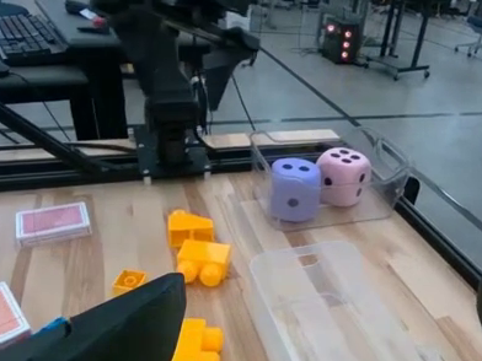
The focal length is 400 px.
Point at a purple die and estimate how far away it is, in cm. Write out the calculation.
Position in the image: (294, 201)
Edges: (293, 221), (297, 159)
Size in pixels = sqrt((297 - 293)^2 + (221 - 159)^2) = 62 px
Physical size: about 10.3 cm
Distance = focal length * physical size / size in pixels = 400 * 10.3 / 62 = 66.5 cm
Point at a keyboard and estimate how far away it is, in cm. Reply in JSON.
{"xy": [30, 44], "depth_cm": 100.6}
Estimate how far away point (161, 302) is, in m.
0.091
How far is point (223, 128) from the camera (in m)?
3.220
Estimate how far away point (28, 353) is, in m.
0.063
